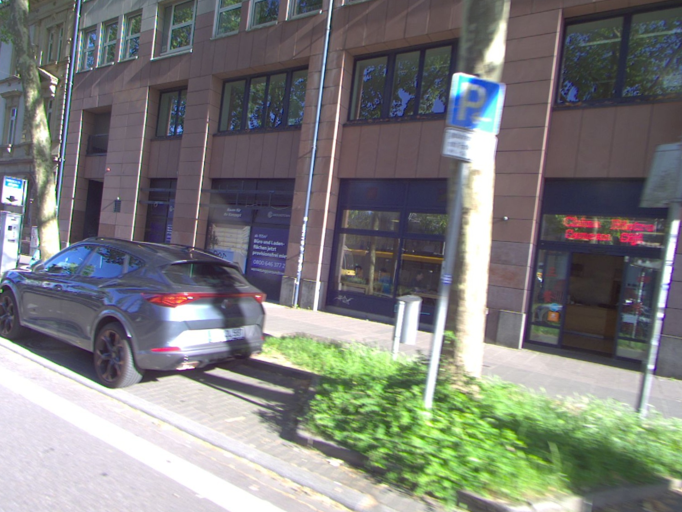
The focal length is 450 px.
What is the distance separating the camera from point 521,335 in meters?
10.2

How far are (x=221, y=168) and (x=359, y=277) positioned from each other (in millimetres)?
6314

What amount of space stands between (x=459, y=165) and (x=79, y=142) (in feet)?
71.5

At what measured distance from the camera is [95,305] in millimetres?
4880

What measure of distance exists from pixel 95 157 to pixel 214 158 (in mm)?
8026

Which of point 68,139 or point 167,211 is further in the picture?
point 68,139

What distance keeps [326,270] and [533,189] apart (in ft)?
19.7

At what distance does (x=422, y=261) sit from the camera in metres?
21.0

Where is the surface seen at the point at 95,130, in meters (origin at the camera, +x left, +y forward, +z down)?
(12.20, 22.35, -5.98)

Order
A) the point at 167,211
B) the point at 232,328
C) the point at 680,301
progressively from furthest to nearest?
1. the point at 167,211
2. the point at 680,301
3. the point at 232,328

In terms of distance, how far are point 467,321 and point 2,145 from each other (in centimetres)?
3026

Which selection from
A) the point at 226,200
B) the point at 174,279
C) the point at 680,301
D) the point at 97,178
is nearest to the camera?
the point at 174,279

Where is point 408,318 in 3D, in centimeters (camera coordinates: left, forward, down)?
(-101, 681, 91)

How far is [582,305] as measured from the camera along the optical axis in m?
17.4

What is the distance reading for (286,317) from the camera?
10.9 m

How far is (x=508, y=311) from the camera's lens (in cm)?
1037

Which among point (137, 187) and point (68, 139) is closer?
point (137, 187)

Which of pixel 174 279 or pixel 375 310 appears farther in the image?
pixel 375 310

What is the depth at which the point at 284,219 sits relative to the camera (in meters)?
14.9

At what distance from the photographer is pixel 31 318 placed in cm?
568

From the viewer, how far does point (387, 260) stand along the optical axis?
59.0 feet

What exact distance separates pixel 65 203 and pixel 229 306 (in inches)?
801

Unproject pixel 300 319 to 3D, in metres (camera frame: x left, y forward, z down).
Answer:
(0.98, 10.90, 1.49)
